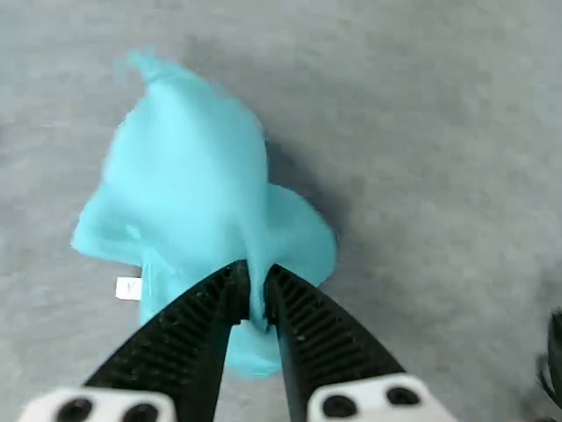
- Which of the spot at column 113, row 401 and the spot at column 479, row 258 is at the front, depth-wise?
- The spot at column 113, row 401
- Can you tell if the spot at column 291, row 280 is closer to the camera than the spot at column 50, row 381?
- Yes
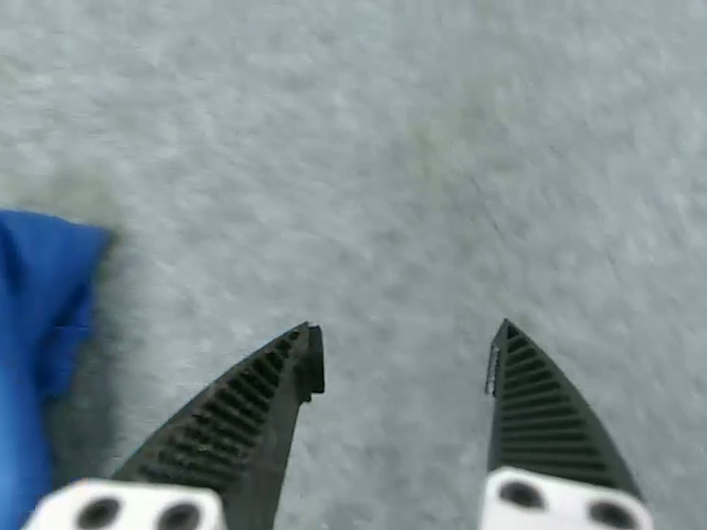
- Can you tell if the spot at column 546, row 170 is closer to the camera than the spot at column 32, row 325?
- No
